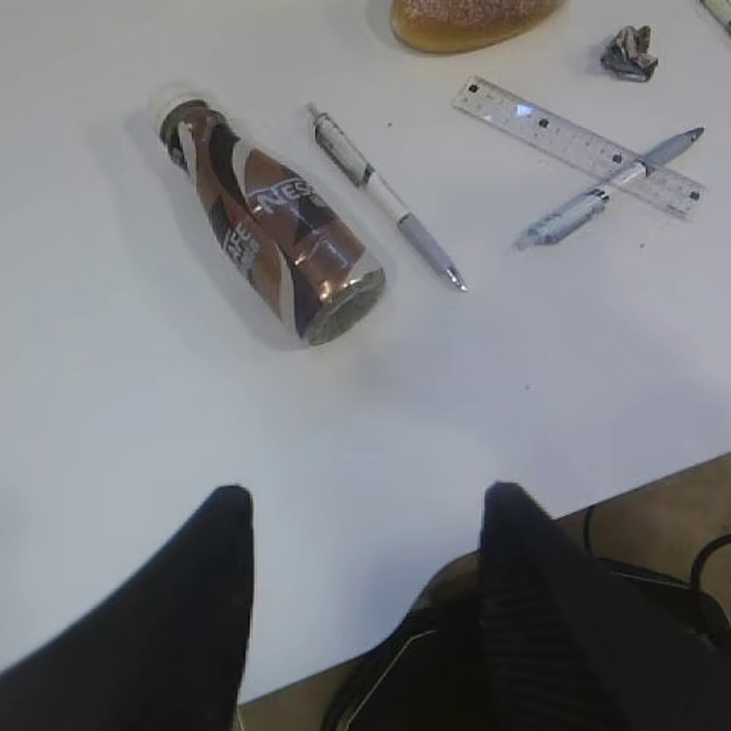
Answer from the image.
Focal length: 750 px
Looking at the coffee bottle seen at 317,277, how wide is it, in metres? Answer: 0.054 metres
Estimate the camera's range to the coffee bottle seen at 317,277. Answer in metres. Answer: 0.362 metres
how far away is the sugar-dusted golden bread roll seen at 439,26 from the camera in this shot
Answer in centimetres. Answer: 45.3 centimetres
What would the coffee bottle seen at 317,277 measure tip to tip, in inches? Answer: 6.3 inches
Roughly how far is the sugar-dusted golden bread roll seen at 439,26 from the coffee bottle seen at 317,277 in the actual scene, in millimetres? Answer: 195 millimetres
